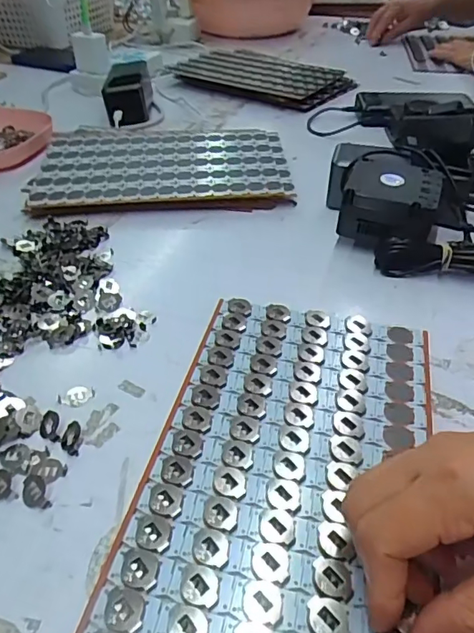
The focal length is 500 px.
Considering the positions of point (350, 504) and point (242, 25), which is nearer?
point (350, 504)

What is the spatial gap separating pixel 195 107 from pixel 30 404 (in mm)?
566

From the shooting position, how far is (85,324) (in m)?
0.378

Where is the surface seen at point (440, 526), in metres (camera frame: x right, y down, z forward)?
(0.079, 0.082, 0.194)

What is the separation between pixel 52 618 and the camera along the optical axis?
229 mm

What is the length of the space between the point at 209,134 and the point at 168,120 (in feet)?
0.365

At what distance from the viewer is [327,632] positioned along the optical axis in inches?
8.61

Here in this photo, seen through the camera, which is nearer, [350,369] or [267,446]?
[267,446]

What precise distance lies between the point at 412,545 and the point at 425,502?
18 millimetres

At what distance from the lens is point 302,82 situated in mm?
769

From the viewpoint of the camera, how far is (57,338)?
366 millimetres

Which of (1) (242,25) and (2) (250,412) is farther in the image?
(1) (242,25)

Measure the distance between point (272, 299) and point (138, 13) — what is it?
1134 millimetres

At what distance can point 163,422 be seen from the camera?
0.311m

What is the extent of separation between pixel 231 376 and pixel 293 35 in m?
0.993

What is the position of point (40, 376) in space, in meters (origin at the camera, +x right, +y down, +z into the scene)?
(-0.133, 0.040, 0.338)

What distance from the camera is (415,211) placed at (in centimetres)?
40.2

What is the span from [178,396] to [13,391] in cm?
10.9

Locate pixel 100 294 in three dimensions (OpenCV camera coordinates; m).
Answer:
(-0.111, -0.017, 0.403)

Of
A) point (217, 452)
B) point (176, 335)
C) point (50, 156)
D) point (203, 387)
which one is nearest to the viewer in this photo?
point (217, 452)

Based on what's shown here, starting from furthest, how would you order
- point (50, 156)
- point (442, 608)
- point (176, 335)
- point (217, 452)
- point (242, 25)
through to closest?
point (242, 25), point (50, 156), point (176, 335), point (217, 452), point (442, 608)

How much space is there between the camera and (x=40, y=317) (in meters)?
0.383

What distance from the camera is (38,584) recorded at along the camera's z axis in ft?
0.787
